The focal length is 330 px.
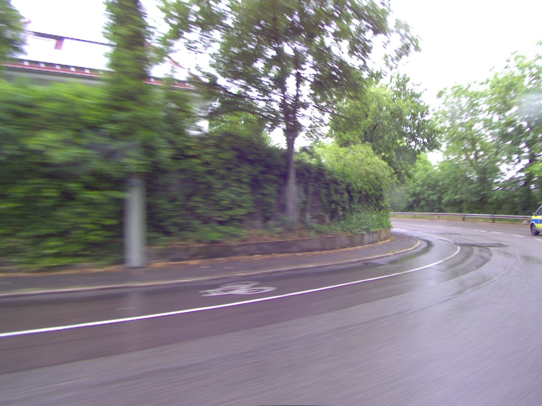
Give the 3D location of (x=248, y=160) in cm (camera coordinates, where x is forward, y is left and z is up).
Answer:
(1086, 70, 131)

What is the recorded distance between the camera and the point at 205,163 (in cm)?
969

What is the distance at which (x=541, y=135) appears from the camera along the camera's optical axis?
30447 mm

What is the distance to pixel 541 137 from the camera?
1058 inches

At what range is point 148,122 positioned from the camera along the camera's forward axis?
7.87 meters

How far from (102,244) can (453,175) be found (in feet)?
132

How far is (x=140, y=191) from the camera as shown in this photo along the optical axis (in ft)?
28.5

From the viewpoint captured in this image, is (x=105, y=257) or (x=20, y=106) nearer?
(x=20, y=106)

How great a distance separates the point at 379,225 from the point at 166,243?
11757 mm

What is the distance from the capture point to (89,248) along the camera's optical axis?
7871 mm

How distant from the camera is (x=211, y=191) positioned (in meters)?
10.00

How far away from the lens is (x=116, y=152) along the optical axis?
25.8 ft

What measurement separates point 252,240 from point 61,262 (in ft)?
15.3

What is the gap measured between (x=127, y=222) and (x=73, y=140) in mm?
1990

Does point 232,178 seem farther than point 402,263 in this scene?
Yes

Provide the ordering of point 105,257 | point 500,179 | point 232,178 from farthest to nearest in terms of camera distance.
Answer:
point 500,179, point 232,178, point 105,257

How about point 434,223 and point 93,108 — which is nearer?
point 93,108

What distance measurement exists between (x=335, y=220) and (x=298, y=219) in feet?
6.66

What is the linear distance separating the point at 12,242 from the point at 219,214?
477 cm

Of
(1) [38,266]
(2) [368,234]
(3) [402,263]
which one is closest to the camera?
(1) [38,266]

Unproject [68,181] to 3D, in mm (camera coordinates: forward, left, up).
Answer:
(7296, 4208, 428)

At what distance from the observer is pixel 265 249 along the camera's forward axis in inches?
405

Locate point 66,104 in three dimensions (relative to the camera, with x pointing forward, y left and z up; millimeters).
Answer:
(7308, 4244, 1978)
